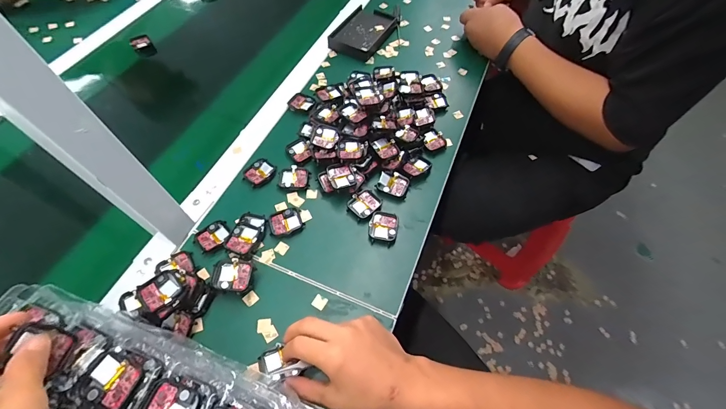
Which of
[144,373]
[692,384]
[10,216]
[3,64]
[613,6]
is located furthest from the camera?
[692,384]

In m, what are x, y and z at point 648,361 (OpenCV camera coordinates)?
(0.935, 0.512, 1.088)

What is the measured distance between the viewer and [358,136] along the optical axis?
49.9cm

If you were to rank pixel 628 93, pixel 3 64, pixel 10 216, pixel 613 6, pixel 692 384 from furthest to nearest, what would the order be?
pixel 692 384
pixel 10 216
pixel 628 93
pixel 613 6
pixel 3 64

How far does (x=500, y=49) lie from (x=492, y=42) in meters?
0.027

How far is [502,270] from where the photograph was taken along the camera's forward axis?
117.5 centimetres

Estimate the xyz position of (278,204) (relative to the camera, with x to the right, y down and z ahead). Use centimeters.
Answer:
(-12.3, 0.0, 48.2)

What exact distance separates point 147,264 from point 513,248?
47.19 inches

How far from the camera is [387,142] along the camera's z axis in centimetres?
51.6

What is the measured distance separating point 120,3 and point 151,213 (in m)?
0.685

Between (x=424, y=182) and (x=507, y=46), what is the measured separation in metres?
0.301

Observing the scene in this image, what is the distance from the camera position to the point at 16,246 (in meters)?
0.657

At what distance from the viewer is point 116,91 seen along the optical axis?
1.092 m

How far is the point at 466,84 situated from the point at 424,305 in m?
0.443

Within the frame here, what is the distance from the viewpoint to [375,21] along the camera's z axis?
2.253 ft

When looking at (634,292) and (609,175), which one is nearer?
(609,175)

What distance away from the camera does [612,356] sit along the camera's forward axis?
108.3 centimetres

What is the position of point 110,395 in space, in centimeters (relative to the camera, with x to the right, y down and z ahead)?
(-20.2, 15.3, 26.7)

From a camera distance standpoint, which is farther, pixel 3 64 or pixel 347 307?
pixel 347 307

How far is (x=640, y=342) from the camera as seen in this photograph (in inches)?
43.85

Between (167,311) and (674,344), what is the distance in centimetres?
152.3

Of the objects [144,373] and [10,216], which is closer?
[144,373]

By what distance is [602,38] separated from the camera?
0.505 metres
